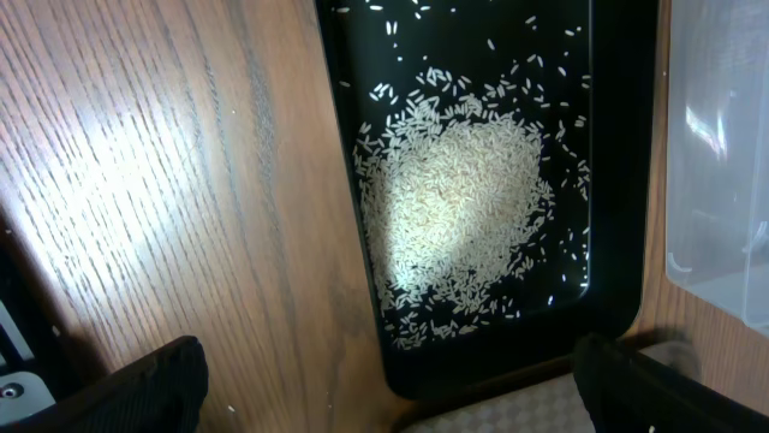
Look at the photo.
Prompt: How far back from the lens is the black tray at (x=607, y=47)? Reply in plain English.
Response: Estimated at 10 in.

